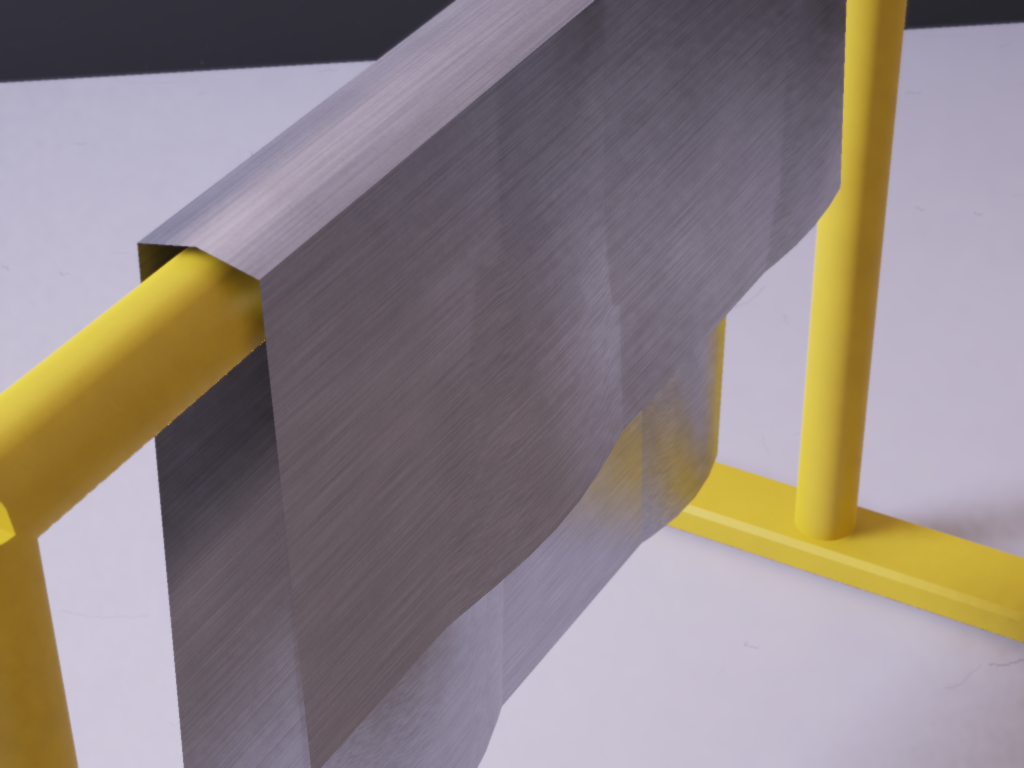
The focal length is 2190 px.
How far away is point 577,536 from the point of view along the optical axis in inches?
22.86

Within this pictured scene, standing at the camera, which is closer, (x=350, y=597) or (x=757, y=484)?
(x=350, y=597)

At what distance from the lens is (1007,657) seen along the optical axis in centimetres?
69.2

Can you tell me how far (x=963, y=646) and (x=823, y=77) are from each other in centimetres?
22.5

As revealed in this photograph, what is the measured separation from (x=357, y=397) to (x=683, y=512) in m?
0.365

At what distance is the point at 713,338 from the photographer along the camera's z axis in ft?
2.032

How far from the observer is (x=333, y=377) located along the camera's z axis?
0.377 metres

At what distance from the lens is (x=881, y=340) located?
2.751ft

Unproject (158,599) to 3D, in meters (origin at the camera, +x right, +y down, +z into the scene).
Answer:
(-0.116, 0.071, 0.721)

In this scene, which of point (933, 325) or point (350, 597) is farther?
point (933, 325)

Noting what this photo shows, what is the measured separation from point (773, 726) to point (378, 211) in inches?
13.30

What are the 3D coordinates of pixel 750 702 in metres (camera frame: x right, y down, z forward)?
(0.074, 0.098, 0.677)

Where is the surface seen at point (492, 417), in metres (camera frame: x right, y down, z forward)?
(-0.004, 0.007, 0.434)

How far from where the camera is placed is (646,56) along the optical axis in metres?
0.458

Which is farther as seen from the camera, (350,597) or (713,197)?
(713,197)

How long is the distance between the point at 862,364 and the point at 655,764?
0.140 metres

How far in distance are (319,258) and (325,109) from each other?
4.2cm

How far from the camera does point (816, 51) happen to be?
1.784 feet

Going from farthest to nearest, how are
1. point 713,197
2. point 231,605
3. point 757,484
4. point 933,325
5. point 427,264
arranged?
point 933,325, point 757,484, point 713,197, point 231,605, point 427,264

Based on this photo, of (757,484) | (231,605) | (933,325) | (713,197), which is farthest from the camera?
(933,325)

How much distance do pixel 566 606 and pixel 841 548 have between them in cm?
16.0

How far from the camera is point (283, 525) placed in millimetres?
436

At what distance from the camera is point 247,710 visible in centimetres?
44.8
